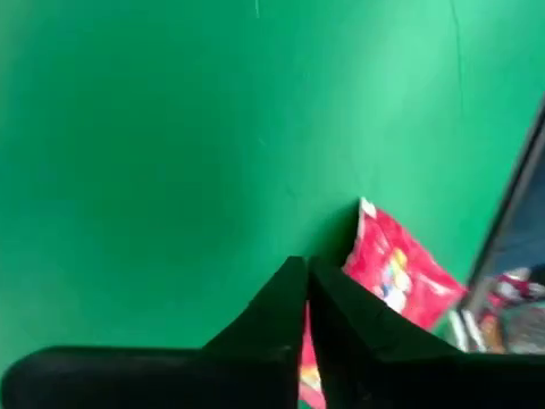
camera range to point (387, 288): 6 inches
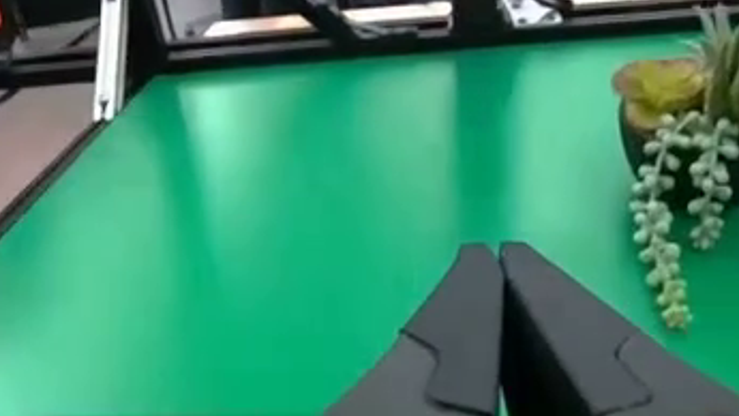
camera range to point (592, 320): 3 inches
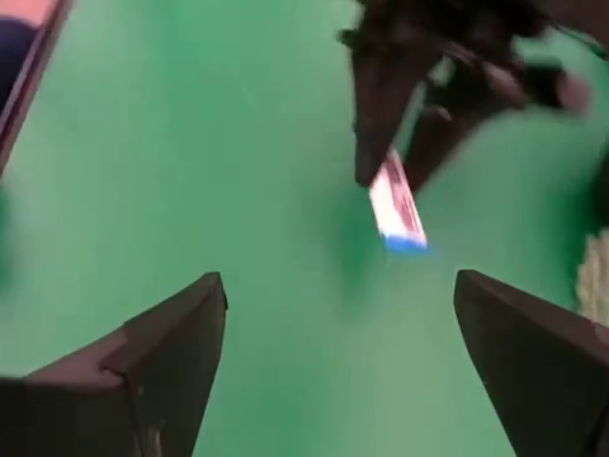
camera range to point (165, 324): 3 inches
